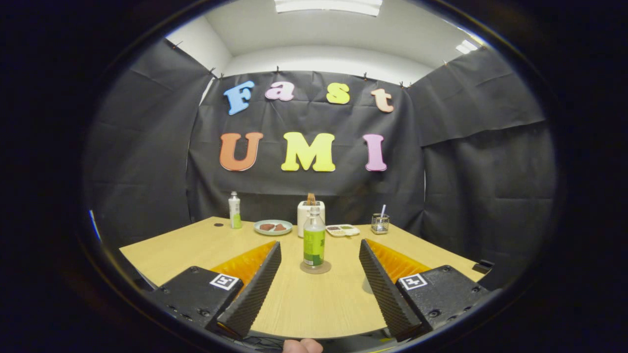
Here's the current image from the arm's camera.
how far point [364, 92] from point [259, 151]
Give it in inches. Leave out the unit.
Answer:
39.0
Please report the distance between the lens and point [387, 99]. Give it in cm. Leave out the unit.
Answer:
109.7
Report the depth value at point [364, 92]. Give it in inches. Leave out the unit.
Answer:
43.2
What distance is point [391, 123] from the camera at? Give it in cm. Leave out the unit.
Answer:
104.3
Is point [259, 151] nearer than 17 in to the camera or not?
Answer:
No
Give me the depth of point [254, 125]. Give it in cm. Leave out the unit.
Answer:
102.7
